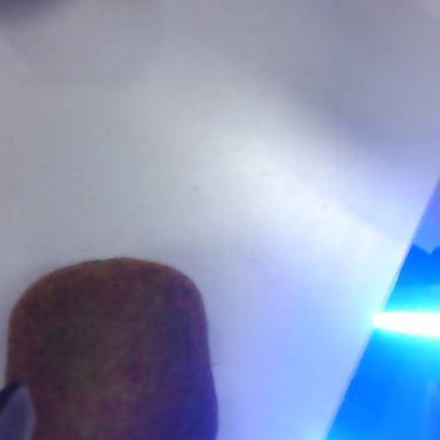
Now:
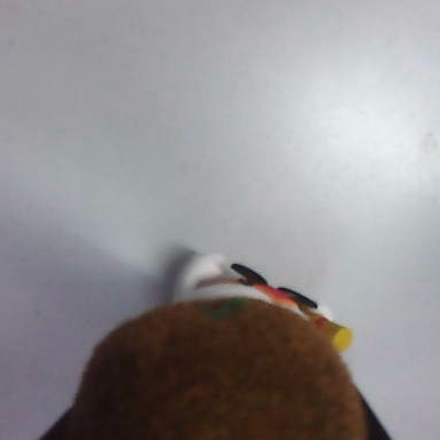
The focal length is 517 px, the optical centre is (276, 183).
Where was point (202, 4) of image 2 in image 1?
out of view
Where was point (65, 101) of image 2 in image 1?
out of view
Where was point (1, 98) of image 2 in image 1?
out of view
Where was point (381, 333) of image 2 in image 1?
out of view
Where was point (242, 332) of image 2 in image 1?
on the gripper
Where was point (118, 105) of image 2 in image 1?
out of view
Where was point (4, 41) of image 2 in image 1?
out of view
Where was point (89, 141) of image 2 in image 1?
out of view
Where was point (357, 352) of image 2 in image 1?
out of view
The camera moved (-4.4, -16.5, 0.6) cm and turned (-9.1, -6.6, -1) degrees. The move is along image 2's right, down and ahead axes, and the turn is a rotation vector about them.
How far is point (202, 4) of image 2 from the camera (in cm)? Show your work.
In image 1: out of view, so can't triangulate
Estimated depth ~ 16.2 cm
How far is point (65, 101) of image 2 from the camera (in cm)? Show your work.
In image 1: out of view, so can't triangulate
Estimated depth ~ 15.6 cm
